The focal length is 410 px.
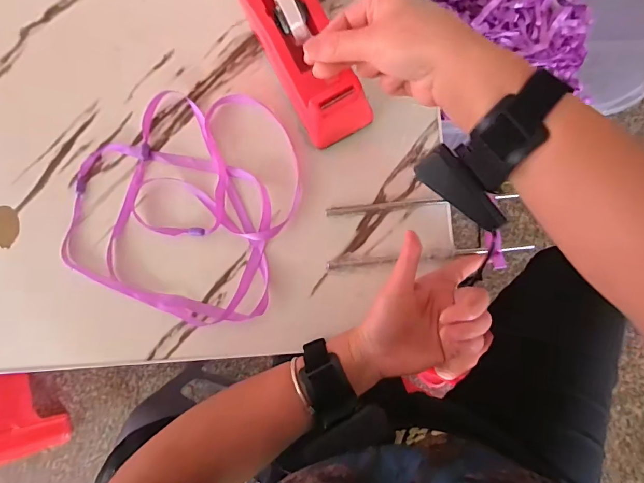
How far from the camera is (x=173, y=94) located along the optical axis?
1.391ft

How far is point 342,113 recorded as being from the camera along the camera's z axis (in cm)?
35.4

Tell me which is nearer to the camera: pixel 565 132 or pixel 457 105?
pixel 565 132

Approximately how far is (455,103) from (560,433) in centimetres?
42.3

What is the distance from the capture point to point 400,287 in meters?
0.33

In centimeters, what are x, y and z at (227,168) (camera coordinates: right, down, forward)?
(-9.1, -7.1, 40.4)

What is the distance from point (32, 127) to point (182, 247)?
0.680 feet

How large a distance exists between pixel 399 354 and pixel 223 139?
262 mm

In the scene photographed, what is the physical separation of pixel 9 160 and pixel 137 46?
18.1cm

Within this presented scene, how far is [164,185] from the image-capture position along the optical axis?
0.41 metres

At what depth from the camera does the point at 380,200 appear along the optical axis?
1.263ft

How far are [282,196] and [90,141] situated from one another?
0.688ft

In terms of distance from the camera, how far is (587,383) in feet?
1.59

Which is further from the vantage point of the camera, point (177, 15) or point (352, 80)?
point (177, 15)

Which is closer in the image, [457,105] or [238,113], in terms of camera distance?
[457,105]

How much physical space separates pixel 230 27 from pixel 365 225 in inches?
9.61

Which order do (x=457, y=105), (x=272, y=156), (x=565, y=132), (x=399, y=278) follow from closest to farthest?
(x=565, y=132)
(x=457, y=105)
(x=399, y=278)
(x=272, y=156)

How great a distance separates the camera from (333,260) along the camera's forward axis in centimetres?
38.0

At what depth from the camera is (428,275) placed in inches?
13.79

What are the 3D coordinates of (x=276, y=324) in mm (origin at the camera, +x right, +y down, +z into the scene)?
(-43, 78, 382)

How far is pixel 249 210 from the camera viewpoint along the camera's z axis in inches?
15.67

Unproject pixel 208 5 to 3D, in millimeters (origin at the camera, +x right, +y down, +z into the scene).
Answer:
(-115, -240, 433)

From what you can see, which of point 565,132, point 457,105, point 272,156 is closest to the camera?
point 565,132
